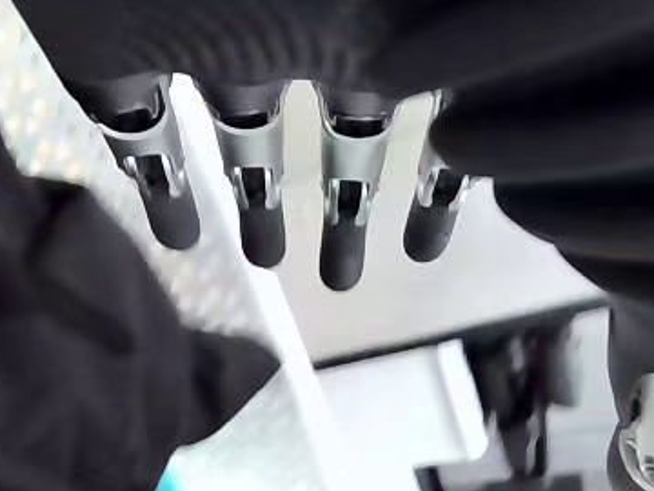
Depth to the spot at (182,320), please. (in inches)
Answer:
8.5 in.
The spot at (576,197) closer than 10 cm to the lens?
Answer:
Yes.
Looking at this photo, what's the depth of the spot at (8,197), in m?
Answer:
0.185 m.
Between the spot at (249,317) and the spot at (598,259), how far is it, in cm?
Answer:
15.9 cm.
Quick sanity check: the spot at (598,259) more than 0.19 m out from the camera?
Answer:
No.
